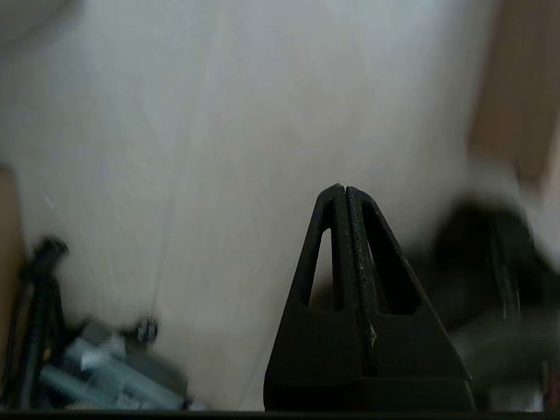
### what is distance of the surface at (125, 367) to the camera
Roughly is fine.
66 cm.

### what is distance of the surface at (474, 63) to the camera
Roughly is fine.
46 cm.

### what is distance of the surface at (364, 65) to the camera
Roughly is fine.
47 cm.

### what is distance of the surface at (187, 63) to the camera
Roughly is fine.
47 cm.

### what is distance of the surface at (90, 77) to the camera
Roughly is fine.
48 cm.

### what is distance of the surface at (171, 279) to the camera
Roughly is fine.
64 cm.

